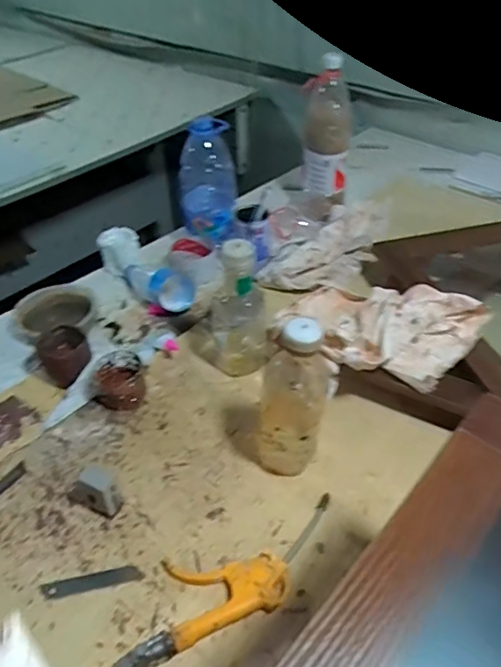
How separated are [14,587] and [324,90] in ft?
2.923

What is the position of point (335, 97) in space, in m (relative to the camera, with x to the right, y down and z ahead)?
(0.153, -0.425, 0.950)

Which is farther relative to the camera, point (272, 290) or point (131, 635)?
point (272, 290)

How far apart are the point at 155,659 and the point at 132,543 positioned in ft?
0.402

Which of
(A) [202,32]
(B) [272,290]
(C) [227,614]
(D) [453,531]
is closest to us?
(D) [453,531]

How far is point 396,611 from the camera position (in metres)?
0.269

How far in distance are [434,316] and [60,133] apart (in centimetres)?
116.4

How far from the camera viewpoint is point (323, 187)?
1068 mm

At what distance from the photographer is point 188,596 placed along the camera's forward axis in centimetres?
53.0

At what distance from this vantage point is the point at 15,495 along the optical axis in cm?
61.3

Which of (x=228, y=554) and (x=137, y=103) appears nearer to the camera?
(x=228, y=554)

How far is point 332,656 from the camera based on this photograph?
25.3cm

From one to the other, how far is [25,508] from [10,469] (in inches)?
2.49

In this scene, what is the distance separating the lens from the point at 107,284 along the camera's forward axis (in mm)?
937

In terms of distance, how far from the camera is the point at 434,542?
0.300m

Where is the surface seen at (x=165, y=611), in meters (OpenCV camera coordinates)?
(-0.083, 0.274, 0.519)

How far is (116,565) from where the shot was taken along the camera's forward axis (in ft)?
1.820

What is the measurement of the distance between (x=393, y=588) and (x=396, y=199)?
1.010 m

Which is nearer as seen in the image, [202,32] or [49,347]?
[49,347]

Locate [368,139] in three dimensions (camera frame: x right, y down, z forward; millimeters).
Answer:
(318, -524, 1419)

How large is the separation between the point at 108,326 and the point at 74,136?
773mm

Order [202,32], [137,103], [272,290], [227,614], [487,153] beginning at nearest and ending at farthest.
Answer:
[227,614], [272,290], [487,153], [137,103], [202,32]

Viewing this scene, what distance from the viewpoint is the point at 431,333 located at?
0.695 m
